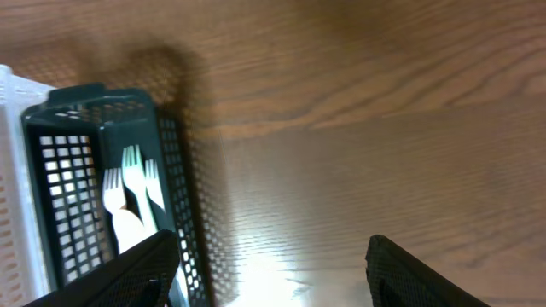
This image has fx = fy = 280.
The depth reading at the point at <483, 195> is 29.6 centimetres.
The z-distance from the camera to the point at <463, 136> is 29.5 centimetres.
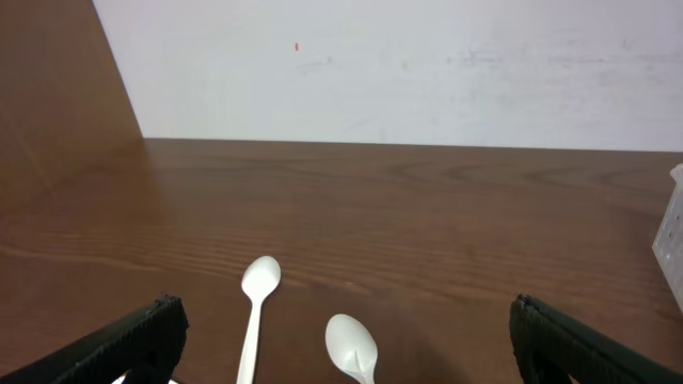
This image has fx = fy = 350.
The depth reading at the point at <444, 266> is 35.1 centimetres.
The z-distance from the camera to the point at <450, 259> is 35.8 centimetres.
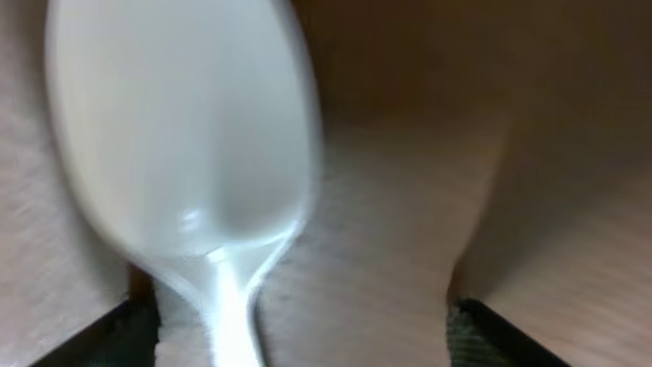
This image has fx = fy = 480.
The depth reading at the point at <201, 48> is 6.4 centimetres.
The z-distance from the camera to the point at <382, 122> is 7.5 centimetres.
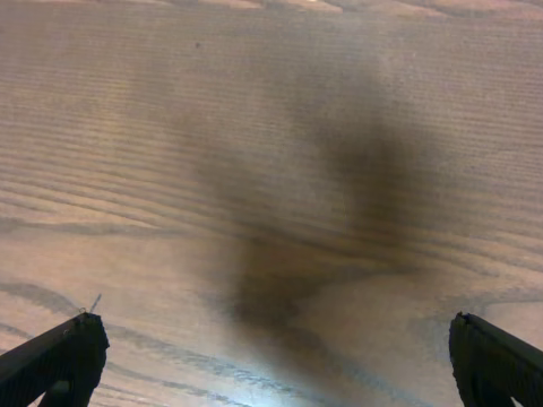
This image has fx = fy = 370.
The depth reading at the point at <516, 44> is 24.5 centimetres.
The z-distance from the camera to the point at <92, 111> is 27.1 centimetres.
